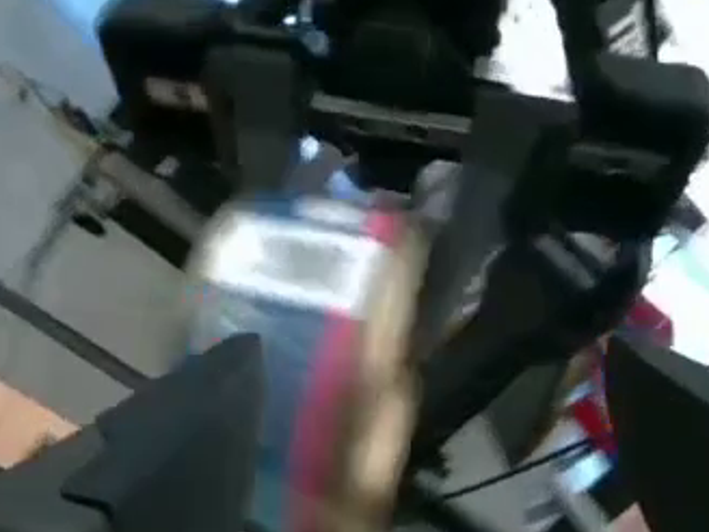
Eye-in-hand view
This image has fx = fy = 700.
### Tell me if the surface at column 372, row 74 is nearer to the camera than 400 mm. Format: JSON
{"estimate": true}

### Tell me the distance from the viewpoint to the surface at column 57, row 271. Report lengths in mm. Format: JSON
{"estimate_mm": 2341}

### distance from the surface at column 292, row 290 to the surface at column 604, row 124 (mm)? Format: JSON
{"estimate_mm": 117}

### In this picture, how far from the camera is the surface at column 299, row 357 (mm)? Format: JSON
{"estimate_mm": 139}

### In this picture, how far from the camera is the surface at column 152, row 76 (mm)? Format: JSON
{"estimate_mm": 234}

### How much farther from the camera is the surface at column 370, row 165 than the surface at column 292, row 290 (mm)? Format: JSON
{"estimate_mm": 99}

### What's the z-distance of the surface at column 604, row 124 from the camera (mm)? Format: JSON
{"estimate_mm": 207}

